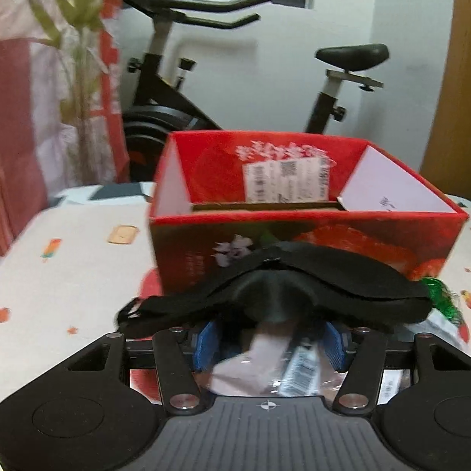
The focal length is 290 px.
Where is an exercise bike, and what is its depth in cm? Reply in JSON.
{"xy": [160, 110], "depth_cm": 77.9}
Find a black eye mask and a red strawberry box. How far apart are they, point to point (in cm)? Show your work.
Black eye mask: pixel (288, 280), depth: about 14.0 cm
Red strawberry box: pixel (232, 193), depth: about 41.3 cm
Gap across the image: about 11.3 cm
Depth gap = 41.3 - 14.0 = 27.3 cm
Distance = sqrt(gap across the image^2 + depth gap^2) = sqrt(11.3^2 + 27.3^2) = 29.5 cm
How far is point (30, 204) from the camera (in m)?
0.357
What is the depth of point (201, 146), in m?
0.364
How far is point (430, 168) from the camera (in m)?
0.695
